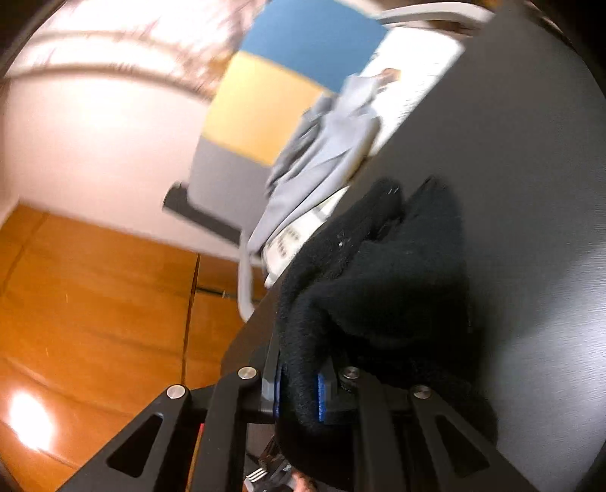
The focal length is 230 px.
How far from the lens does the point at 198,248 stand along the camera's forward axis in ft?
5.146

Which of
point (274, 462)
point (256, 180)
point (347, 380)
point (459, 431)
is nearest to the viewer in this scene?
point (459, 431)

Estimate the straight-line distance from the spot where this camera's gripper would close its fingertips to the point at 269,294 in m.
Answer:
0.542

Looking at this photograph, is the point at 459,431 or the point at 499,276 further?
the point at 499,276

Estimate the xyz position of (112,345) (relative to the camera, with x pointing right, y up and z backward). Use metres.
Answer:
(-0.961, -0.424, -0.878)

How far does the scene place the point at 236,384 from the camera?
2.65 inches

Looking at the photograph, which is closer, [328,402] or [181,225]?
[328,402]

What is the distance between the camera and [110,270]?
109.4cm

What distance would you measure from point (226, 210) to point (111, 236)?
926 millimetres

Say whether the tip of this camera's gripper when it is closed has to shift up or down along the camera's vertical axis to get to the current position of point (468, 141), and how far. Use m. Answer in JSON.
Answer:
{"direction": "up", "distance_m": 0.195}

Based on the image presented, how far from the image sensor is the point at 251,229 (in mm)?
1150

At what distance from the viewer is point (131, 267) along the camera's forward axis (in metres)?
1.197

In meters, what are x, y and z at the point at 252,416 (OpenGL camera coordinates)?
(-0.015, -0.048, -0.062)

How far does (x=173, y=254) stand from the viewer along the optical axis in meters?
1.431

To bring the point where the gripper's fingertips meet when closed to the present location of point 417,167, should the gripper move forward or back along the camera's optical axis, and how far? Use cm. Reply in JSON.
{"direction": "forward", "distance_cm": 16.0}

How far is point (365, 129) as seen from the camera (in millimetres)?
540

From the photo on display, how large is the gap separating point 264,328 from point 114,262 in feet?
3.863

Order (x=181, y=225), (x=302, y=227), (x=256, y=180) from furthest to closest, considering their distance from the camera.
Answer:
(x=181, y=225), (x=256, y=180), (x=302, y=227)

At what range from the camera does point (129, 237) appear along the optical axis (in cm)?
128.9

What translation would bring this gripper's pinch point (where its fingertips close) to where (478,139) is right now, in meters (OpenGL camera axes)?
(0.227, 0.194, -0.068)

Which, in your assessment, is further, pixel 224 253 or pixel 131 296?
pixel 224 253

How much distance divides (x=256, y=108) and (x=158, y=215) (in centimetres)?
95.6

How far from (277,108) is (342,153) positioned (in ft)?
1.174

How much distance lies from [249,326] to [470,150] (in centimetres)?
74.4

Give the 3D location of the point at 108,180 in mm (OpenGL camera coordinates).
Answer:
(-1141, 503, -996)

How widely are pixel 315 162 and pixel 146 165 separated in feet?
3.167

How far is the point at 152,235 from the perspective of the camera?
1.389m
